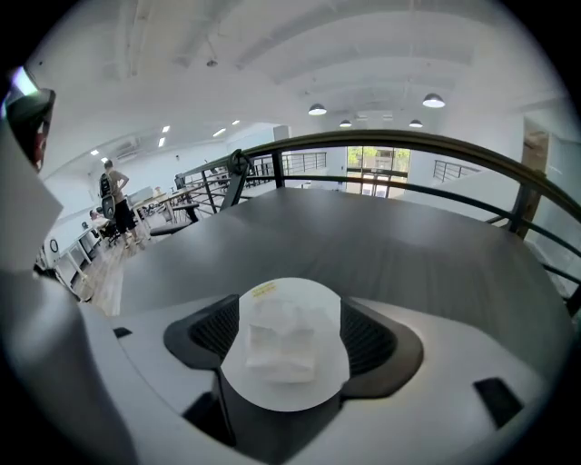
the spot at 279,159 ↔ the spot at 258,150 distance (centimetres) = 16.8
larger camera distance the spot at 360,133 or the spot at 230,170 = spot at 230,170
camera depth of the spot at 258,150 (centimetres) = 86.1
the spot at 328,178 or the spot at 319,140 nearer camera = spot at 319,140
